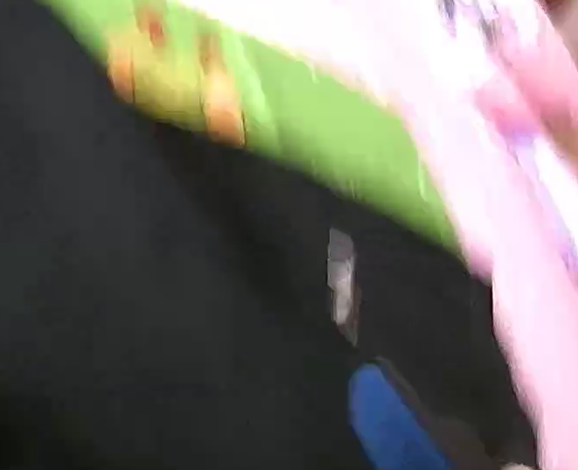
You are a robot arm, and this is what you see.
(1) Which is further into the scene, point (377, 159) or point (553, 43)? Tell me briefly.
Solution: Point (553, 43), by depth.
(2) camera to point (482, 182) distance pls
Tell me briefly.
Solution: Maybe 101.6 cm.
(3) Which one's further back, point (238, 114) or point (552, 190)? Tell me briefly.
Solution: point (552, 190)
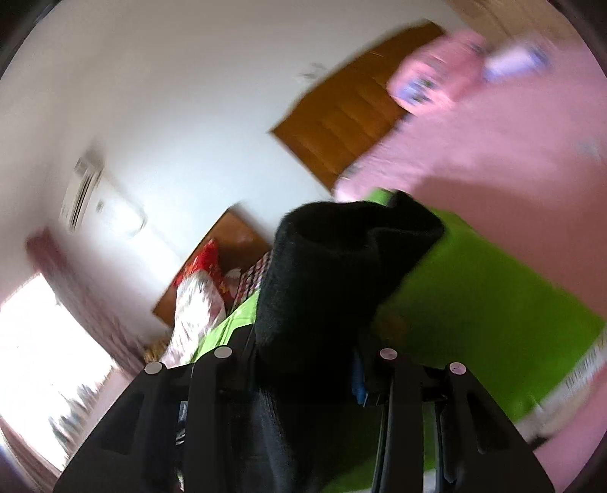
(4) Which is further into the scene, point (268, 94) or point (178, 217)? Tell me briefly.
Solution: Point (178, 217), by depth.
(5) camera to point (146, 335) distance pls
Tell me briefly.
Solution: Maybe 220.0 cm.
(6) Which one's further back, point (204, 249) or point (312, 131)? Tell me briefly.
Solution: point (204, 249)
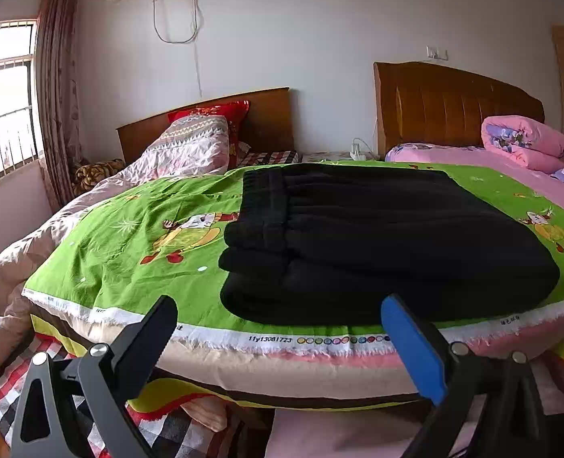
(7) Which is further into the scene, point (370, 112) or point (251, 358)? Tell me briefly.
Solution: Point (370, 112), by depth.
(8) camera to point (268, 260) distance pls
Tell me briefly.
Solution: Maybe 16.6 cm.
(9) Which one's further back, point (106, 189) or point (464, 318)? Tell me briefly.
Solution: point (106, 189)
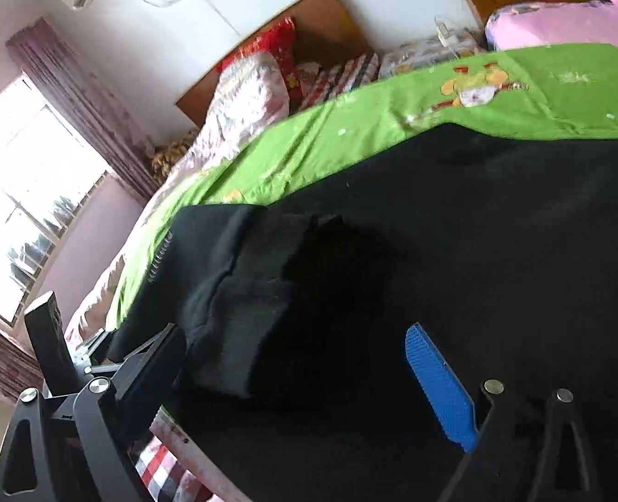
(10) Which is further into the scene, point (428, 367) or point (387, 111)? Tell me briefly.
Solution: Point (387, 111), by depth.
(11) camera to point (99, 142) distance pls
Tell me briefly.
Solution: Maybe 169.6 cm.
(12) Which one's further back, point (227, 489) or point (95, 71)? Tell me briefly.
Solution: point (95, 71)
